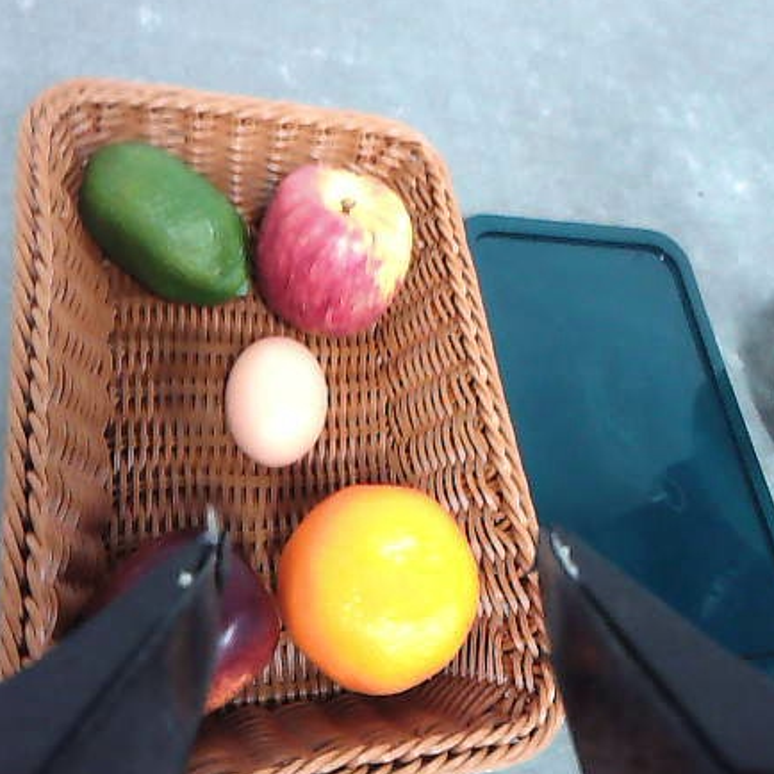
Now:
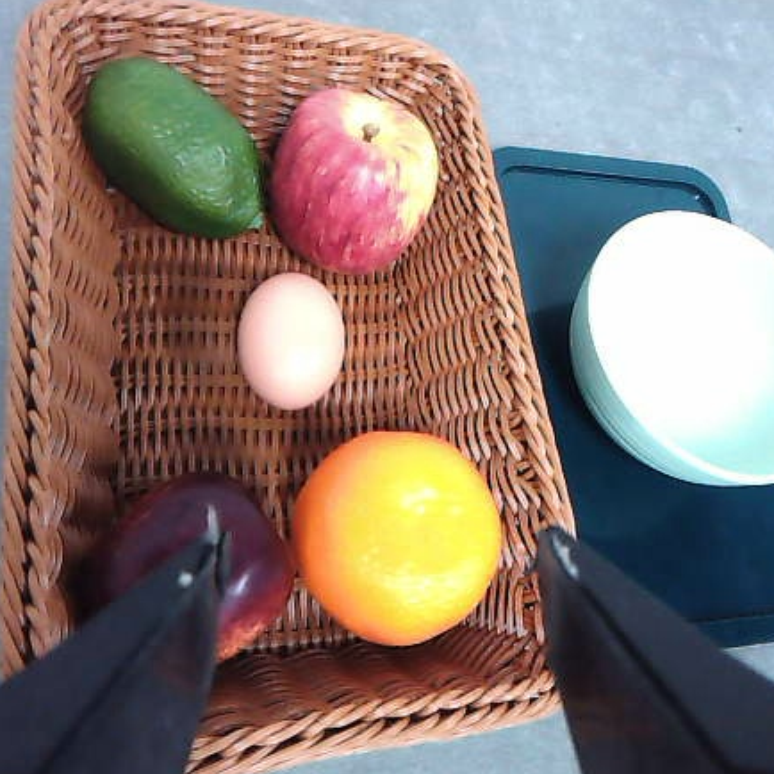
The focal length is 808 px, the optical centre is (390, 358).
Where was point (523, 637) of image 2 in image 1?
[502, 684]
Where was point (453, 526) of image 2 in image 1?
[432, 575]
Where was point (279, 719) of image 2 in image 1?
[265, 767]
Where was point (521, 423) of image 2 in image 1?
[496, 475]
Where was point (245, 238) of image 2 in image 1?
[232, 304]
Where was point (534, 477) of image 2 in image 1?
[509, 527]
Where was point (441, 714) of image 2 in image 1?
[423, 759]
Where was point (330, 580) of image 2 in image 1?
[315, 630]
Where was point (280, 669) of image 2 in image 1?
[267, 721]
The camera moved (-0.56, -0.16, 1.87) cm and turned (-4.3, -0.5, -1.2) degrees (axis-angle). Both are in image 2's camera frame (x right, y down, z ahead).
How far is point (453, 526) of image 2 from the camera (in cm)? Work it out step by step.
Same point in image 1: (432, 575)
Lens distortion: small
Without the rotation = (432, 575) rotated by (4.3, 0.5, 1.2) degrees = (434, 512)
Parallax in x = 434 − 453 = -19 px
Pixels from centre = 434 − 390 = 44 px
Depth = (focal length × move right − pixels from centre × move ahead) / parallax = (808 × (-0.56) − 44 × 1.87) / (-19) = (-452.48 − 82.28) / (-19) = -534.76 / (-19) = 28.1 cm
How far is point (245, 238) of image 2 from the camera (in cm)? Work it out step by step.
Same point in image 1: (232, 304)
Lens distortion: small
Without the rotation = (232, 304) rotated by (4.3, 0.5, 1.2) degrees = (240, 240)
Parallax in x = 240 − 245 = -5 px, too small to triangulate
Estimated depth ≈ 37.5 cm
